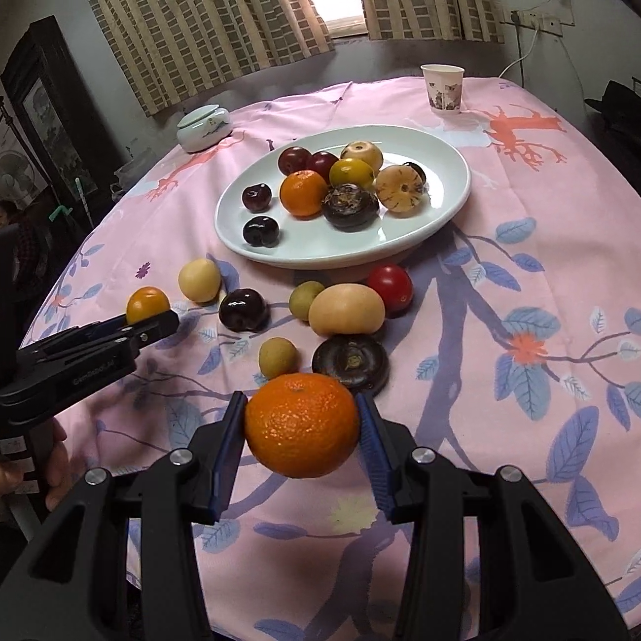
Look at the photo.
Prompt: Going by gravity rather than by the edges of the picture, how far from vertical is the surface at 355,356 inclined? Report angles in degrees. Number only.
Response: 82

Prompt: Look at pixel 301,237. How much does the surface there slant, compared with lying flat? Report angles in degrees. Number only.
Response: 1

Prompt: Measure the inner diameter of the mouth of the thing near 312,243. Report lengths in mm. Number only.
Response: 244

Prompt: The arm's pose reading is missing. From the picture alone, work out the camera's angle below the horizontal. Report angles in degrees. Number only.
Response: 52

